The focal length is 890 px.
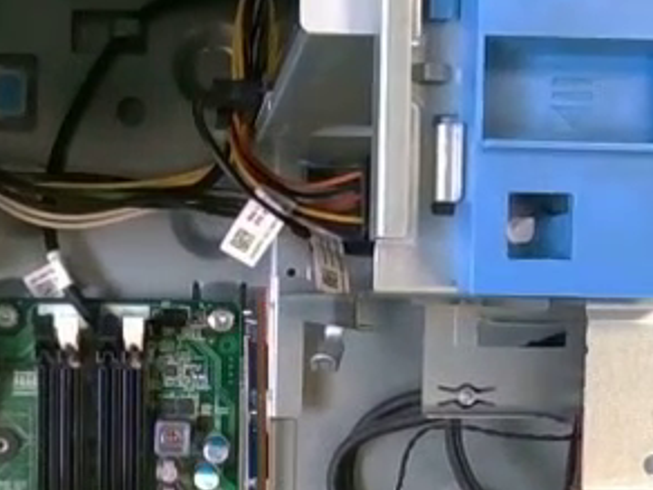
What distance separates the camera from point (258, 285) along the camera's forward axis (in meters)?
0.307

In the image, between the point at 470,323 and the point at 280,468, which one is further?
the point at 280,468

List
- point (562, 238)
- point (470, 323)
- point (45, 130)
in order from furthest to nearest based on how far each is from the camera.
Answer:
1. point (45, 130)
2. point (470, 323)
3. point (562, 238)

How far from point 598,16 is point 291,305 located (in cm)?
16.2

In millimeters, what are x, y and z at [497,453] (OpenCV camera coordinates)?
(59, 73, 313)

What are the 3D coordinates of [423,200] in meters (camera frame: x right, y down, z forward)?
(0.016, -0.007, 0.158)

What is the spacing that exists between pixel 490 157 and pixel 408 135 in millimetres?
14

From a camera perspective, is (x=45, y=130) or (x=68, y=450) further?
(x=45, y=130)

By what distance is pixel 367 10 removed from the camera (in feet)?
0.521

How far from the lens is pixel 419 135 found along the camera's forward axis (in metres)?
0.159

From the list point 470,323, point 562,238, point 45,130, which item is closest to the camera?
point 562,238

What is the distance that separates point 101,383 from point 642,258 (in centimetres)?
18.3

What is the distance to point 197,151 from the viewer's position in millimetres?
307

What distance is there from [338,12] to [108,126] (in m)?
0.163

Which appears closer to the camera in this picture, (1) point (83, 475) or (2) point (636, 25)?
(2) point (636, 25)

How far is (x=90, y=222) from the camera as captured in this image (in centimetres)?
29.1

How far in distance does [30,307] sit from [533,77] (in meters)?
0.189

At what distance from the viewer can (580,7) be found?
0.154 meters

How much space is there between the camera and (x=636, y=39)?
0.156 m

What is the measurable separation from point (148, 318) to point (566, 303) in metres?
0.158

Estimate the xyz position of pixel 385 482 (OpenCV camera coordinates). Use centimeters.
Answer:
(2.1, 8.4, 31.3)

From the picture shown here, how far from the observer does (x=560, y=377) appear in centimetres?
26.7

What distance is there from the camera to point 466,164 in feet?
0.504
